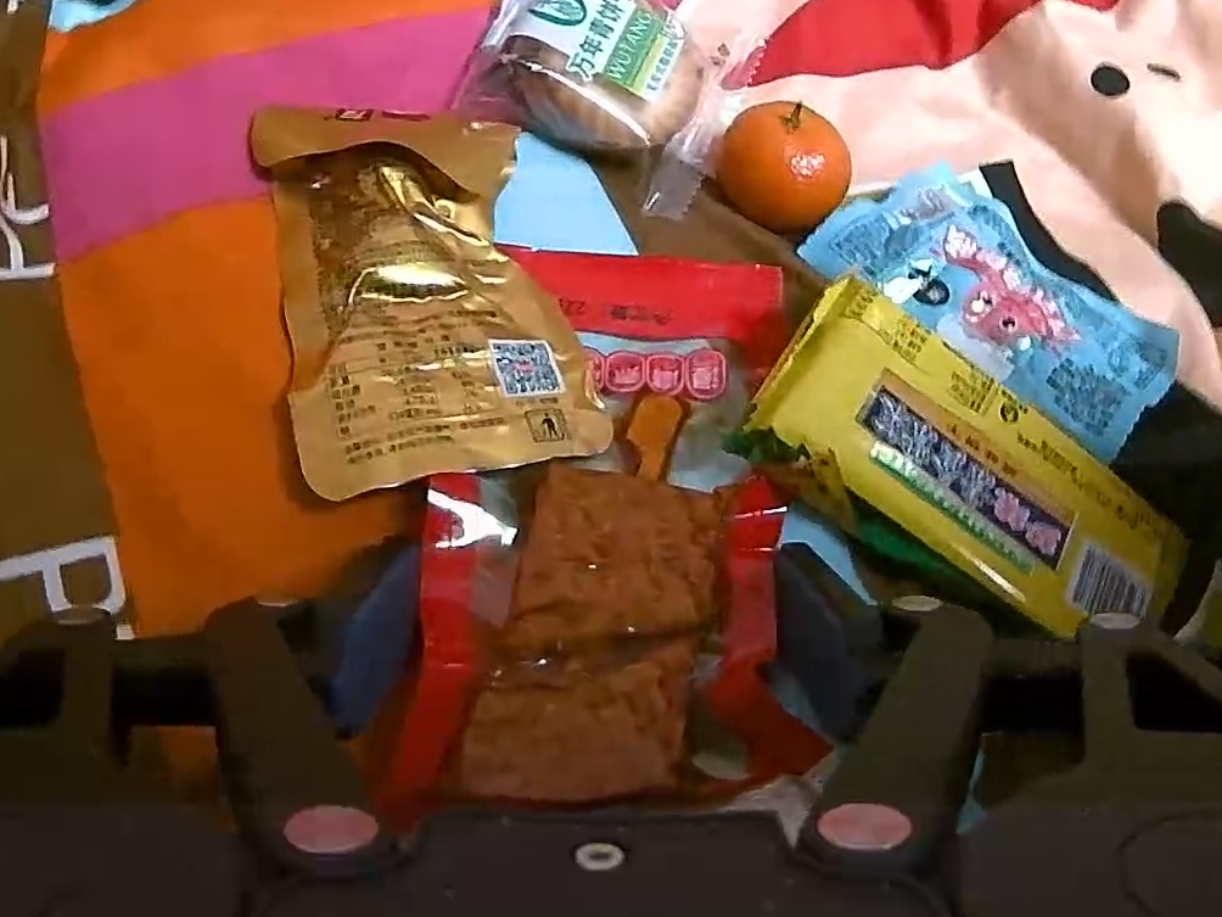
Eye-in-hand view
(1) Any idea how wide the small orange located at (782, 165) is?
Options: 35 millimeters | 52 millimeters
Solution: 35 millimeters
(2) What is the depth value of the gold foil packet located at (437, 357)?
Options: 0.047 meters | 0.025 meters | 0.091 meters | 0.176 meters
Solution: 0.176 meters
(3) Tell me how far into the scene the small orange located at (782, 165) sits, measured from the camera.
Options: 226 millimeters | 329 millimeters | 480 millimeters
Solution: 226 millimeters
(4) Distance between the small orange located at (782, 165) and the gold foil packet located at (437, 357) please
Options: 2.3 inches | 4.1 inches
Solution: 4.1 inches
